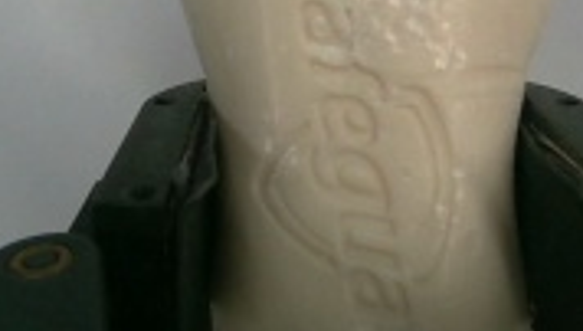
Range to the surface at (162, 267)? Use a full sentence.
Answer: The surface at (162, 267) lies at roughly 72 millimeters from the camera.
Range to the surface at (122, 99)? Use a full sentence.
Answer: The surface at (122, 99) lies at roughly 156 millimeters from the camera.
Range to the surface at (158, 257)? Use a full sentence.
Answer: The surface at (158, 257) lies at roughly 72 millimeters from the camera.
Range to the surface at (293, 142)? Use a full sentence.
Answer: The surface at (293, 142) lies at roughly 80 millimeters from the camera.
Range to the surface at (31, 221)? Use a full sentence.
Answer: The surface at (31, 221) lies at roughly 156 millimeters from the camera.
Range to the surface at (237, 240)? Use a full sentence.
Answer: The surface at (237, 240) lies at roughly 85 millimeters from the camera.
